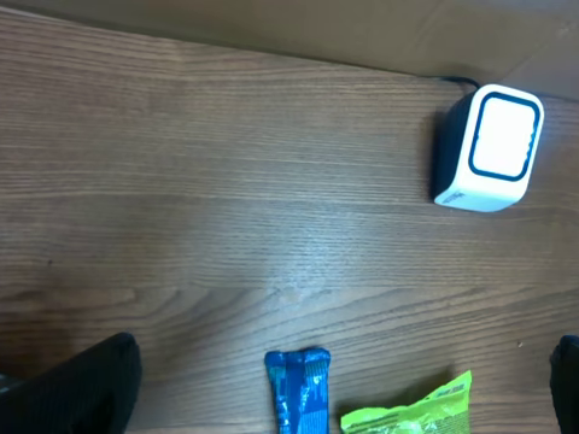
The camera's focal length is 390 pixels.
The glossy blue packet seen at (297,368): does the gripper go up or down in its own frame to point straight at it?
Down
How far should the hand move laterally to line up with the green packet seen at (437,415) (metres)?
0.095 m right
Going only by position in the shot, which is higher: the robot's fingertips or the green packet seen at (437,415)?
The robot's fingertips
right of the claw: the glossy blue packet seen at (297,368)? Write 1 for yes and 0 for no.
0
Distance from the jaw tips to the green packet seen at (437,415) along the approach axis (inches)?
About 7.6 in
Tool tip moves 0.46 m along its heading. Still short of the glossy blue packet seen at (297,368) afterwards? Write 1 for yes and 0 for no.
0
